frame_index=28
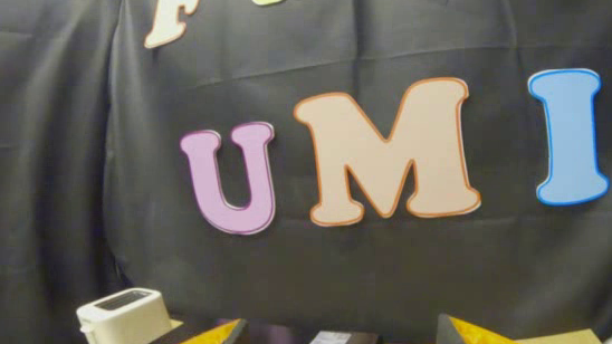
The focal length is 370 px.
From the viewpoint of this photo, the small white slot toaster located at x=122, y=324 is sixty-seven centimetres away.
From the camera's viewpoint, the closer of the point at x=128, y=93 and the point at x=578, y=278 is the point at x=578, y=278.
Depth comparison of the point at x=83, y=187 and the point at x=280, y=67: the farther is the point at x=83, y=187.
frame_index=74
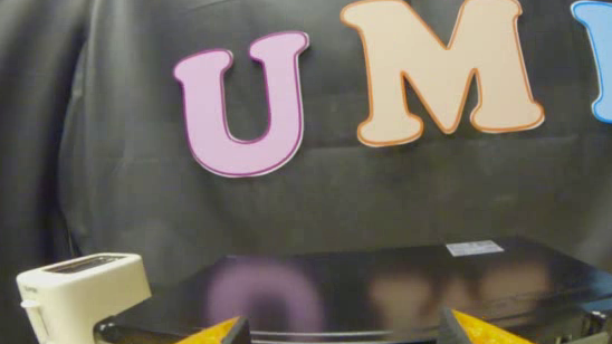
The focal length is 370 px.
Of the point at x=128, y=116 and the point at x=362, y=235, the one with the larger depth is the point at x=128, y=116.
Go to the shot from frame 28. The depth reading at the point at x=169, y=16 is ninety-seven centimetres.
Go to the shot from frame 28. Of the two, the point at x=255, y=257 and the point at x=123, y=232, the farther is the point at x=123, y=232.
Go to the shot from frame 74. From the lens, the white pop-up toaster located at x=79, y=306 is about thirty-eight centimetres away.
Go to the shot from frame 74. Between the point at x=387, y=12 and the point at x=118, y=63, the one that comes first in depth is the point at x=387, y=12.
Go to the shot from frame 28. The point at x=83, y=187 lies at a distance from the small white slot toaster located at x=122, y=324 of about fifty-three centimetres.
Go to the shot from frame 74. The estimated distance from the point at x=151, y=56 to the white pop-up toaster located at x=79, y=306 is sixty-two centimetres.
